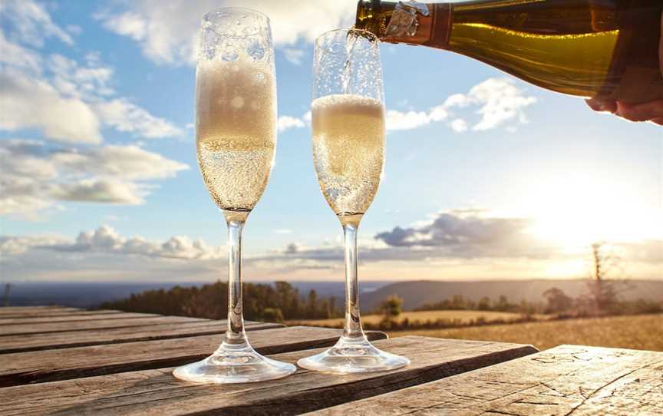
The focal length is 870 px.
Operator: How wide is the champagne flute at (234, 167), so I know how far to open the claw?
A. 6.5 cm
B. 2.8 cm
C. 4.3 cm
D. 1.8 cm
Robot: C. 4.3 cm
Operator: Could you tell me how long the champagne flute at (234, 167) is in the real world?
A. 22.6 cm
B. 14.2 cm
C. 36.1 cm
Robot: A. 22.6 cm
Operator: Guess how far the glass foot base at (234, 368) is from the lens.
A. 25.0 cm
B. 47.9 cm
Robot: B. 47.9 cm
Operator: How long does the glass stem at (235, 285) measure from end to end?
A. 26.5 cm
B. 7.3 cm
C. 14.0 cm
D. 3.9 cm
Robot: B. 7.3 cm
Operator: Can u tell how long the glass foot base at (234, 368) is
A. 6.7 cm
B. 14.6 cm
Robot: A. 6.7 cm
